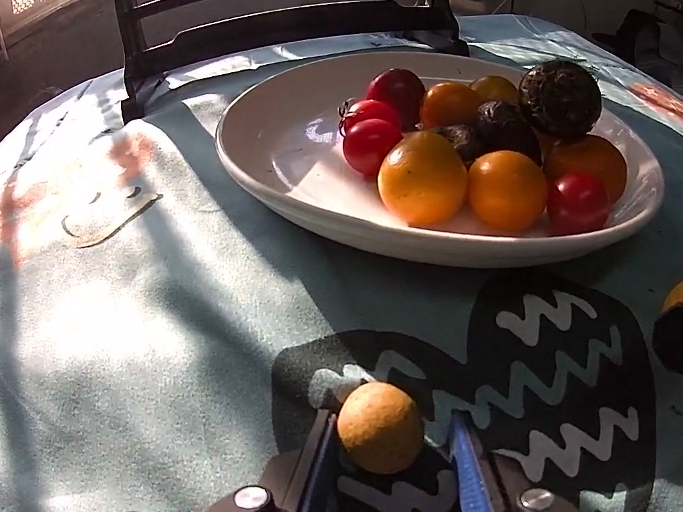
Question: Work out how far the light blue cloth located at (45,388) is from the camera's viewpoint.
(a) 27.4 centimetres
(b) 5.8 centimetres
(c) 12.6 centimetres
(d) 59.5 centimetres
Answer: c

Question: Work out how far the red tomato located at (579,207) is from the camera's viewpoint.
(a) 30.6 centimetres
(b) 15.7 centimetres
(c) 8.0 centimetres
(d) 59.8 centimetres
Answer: b

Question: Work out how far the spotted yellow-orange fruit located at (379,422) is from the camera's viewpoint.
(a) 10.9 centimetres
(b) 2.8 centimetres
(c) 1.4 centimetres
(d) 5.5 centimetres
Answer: a

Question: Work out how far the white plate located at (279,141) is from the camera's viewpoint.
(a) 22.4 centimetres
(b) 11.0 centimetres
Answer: a

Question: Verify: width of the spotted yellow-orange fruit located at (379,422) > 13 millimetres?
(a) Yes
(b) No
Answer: a

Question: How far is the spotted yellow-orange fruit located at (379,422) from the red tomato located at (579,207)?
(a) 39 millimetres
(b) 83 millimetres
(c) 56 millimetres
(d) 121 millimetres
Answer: d

